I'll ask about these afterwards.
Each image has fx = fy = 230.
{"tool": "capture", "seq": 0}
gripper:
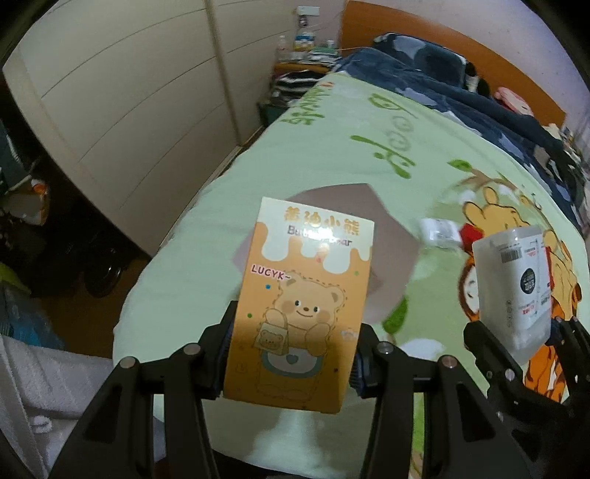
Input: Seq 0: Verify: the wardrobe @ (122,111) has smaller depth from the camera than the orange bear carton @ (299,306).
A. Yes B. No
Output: B.
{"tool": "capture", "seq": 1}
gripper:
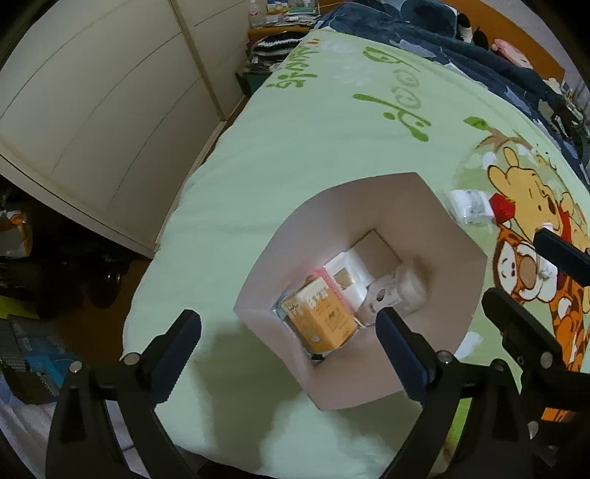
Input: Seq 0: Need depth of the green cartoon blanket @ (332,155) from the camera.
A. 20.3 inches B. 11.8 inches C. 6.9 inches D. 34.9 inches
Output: A.
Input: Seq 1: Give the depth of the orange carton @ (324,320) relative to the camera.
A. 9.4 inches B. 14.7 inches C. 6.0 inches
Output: A.
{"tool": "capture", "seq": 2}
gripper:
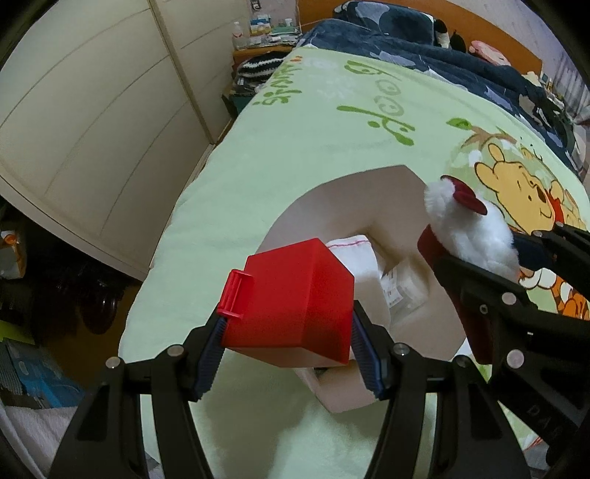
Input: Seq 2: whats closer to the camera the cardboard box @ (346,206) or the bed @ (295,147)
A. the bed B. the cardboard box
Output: B.
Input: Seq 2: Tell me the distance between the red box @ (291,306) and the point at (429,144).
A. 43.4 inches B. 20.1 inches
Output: B.
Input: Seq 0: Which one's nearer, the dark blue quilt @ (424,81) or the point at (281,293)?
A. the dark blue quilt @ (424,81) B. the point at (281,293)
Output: B.
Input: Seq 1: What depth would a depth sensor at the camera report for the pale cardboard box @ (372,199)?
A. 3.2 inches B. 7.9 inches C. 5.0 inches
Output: B.
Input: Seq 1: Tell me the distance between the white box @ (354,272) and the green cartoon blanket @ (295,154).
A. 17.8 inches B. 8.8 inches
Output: B.
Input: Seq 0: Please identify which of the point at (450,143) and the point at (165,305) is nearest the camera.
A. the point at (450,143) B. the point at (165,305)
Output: B.
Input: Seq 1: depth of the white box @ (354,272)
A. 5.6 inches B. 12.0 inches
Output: B.
